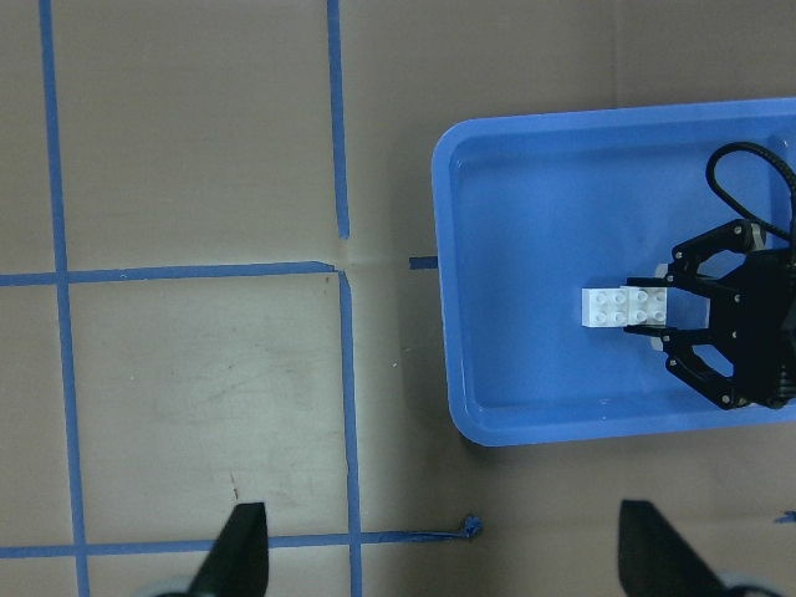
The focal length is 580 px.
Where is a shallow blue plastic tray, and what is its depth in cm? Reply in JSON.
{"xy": [556, 204], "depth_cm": 49.6}
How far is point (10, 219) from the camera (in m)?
0.491
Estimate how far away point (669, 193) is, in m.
0.498
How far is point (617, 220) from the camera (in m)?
0.498
